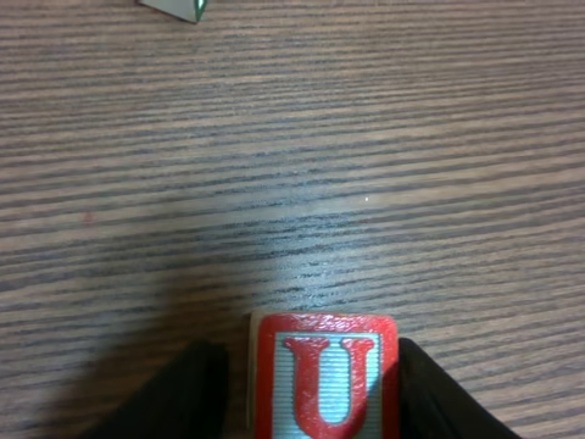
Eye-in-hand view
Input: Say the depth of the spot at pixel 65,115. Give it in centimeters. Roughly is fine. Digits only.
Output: 12
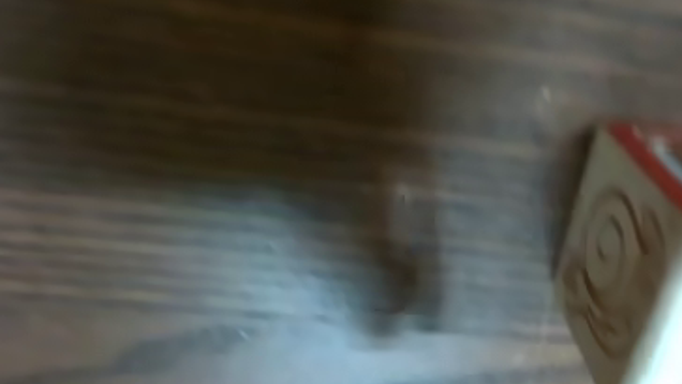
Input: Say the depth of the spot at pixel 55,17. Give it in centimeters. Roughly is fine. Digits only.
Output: 8
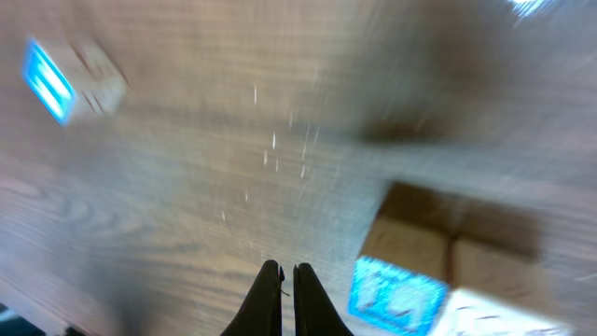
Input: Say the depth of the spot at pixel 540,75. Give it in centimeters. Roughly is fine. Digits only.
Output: 9
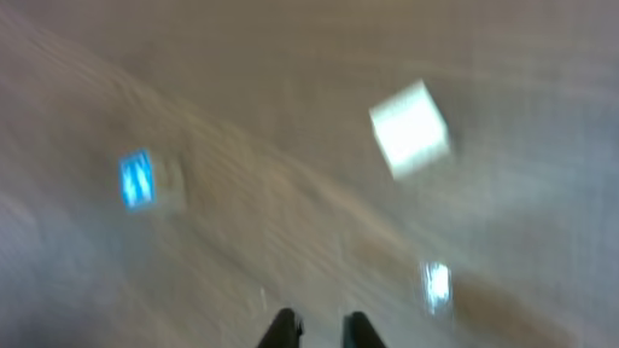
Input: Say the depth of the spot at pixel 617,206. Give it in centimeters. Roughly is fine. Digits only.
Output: 17
